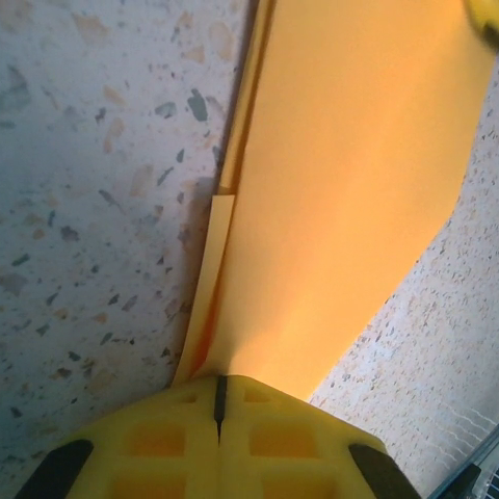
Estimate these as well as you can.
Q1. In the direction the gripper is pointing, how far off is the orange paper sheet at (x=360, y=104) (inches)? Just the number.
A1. 1.0

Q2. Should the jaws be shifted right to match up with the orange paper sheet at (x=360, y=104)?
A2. yep

